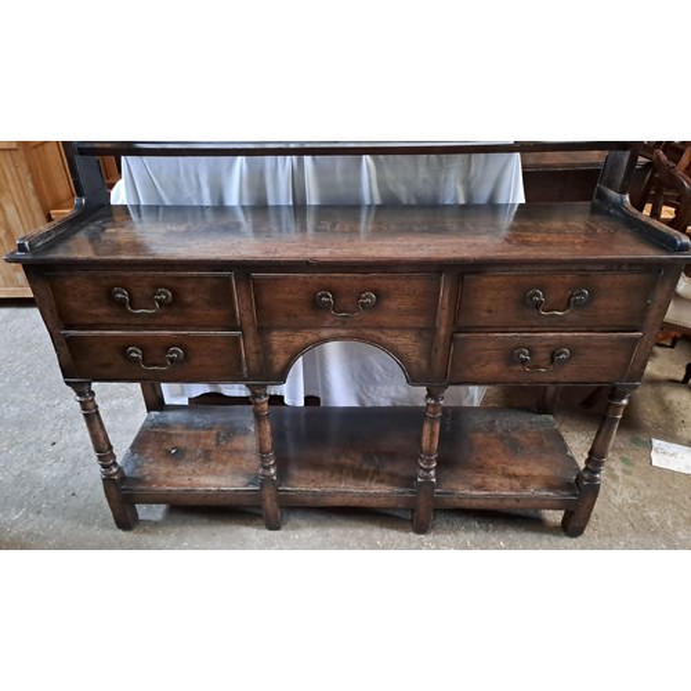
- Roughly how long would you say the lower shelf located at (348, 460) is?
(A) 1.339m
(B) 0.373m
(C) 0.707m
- (A)
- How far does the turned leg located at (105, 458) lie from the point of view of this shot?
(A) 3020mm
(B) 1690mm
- (B)
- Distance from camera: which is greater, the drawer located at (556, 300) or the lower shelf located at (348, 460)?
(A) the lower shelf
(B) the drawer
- (A)
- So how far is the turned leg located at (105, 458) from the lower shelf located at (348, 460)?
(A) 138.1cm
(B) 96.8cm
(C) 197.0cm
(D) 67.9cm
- (D)
